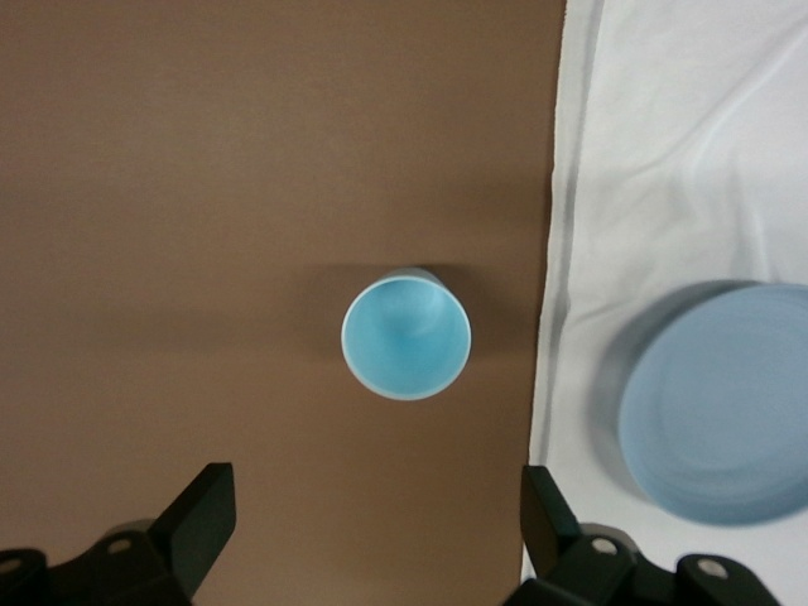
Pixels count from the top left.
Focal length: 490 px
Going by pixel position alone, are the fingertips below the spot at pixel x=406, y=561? No.
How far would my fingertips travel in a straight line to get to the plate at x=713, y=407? Distance from the claw tips to the plate at x=713, y=407 is estimated at 32.8 cm.
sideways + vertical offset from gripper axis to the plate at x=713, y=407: In the gripper's frame, pointing the fingers straight at the plate at x=713, y=407 calls for a shift of 24.8 cm right and 3.3 cm down.
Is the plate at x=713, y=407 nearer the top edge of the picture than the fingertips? Yes.
